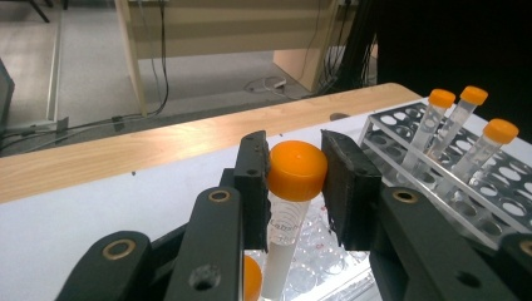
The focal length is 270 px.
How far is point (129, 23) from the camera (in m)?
1.239
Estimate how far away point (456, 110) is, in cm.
29.4
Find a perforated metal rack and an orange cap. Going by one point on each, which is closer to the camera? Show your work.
Perforated metal rack: at (488, 208), depth ≈ 23.3 cm
Orange cap: at (297, 161), depth ≈ 9.6 cm
Compare the depths: 9.6 < 23.3
Answer: orange cap
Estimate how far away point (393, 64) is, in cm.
137.8
